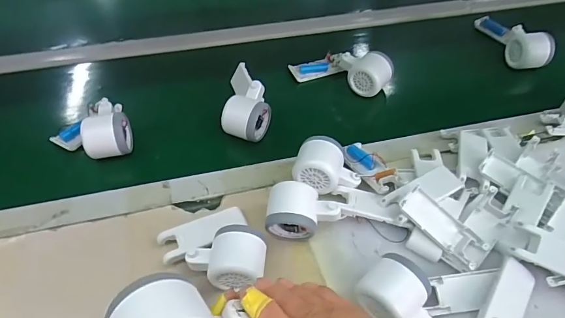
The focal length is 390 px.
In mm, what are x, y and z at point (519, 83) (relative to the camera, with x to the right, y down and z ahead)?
(396, -127, 660)

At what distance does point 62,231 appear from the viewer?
1.535 ft

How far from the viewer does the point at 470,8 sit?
76.3cm

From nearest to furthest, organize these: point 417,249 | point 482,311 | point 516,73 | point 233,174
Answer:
point 482,311 → point 417,249 → point 233,174 → point 516,73

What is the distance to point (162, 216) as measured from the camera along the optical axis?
0.485 m

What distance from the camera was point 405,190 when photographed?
466 millimetres

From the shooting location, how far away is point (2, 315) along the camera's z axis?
0.403 m

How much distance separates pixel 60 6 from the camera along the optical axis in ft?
3.118

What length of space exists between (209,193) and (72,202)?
6.76 inches

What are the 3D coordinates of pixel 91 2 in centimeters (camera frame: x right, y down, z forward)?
(-46.1, -37.9, 95.2)

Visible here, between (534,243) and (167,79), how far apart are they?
61.7 cm

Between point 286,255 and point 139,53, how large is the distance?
48.6 centimetres

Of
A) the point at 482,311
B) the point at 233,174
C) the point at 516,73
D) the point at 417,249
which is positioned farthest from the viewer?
the point at 516,73

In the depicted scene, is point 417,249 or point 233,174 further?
point 233,174

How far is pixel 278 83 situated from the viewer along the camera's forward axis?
2.179ft

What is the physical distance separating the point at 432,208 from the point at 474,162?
9.9cm

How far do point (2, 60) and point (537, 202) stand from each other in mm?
842

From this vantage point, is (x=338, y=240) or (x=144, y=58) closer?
(x=338, y=240)

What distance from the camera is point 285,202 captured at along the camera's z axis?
0.453 meters

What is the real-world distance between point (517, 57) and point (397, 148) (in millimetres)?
288

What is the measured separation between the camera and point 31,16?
958mm

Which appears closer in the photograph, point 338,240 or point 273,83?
point 338,240

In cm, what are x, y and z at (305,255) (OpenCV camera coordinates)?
(2.6, 11.3, 45.8)
